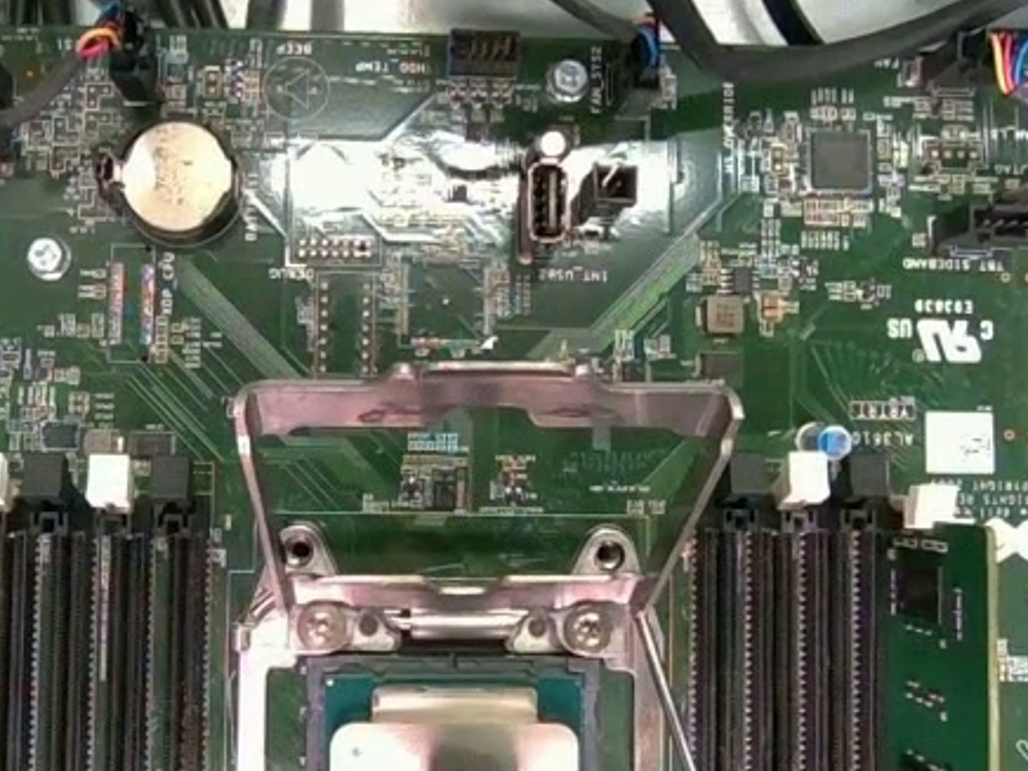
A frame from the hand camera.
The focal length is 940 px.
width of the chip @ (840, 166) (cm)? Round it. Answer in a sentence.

A gripper closing on the chip @ (840, 166) needs an opening of about 1cm.

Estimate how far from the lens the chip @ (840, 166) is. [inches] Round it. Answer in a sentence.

The estimated depth of the chip @ (840, 166) from the camera is 7in.

